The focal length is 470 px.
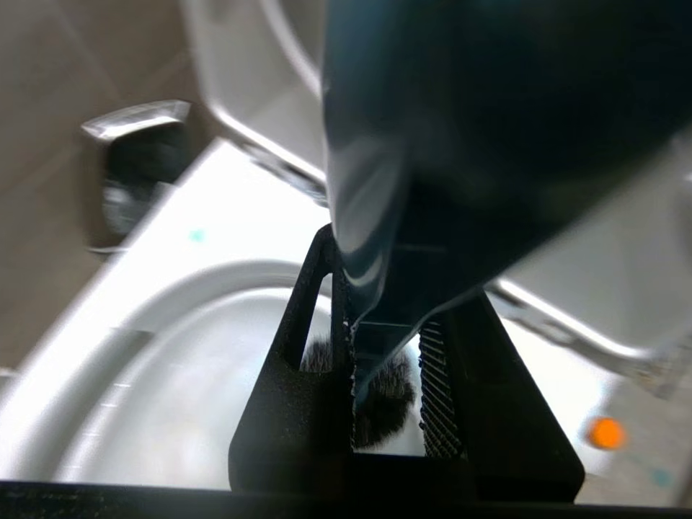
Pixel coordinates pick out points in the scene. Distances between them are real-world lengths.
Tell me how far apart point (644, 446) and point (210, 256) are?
68.3 cm

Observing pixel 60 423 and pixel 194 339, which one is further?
pixel 194 339

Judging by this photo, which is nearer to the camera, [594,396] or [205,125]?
[594,396]

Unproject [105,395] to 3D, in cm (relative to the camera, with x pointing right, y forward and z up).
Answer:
(-22.0, 41.9, -12.4)

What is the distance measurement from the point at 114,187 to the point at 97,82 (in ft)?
0.50

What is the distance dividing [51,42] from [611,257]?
65.4 cm

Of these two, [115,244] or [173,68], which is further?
[173,68]

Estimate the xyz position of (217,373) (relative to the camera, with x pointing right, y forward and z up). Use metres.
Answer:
(-0.138, 0.496, -0.122)

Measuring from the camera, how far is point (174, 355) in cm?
46.5

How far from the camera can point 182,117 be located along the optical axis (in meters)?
0.65

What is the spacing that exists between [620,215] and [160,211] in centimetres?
37.1

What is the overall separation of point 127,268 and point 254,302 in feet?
0.40

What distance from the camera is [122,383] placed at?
43.3 cm

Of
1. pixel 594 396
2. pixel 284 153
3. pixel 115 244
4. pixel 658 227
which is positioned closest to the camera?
pixel 658 227

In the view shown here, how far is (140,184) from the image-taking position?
2.308 feet

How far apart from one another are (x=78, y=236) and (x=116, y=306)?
0.45 meters

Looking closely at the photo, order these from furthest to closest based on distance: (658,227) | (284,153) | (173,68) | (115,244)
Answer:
(173,68)
(115,244)
(284,153)
(658,227)

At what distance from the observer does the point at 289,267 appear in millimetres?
416

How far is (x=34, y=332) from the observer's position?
31.59 inches

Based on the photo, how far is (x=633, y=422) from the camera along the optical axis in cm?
70.1

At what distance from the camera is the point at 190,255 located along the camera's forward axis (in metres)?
0.41

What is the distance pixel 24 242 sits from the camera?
0.69m

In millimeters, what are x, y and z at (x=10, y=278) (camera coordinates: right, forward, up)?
(-519, 704, -29)
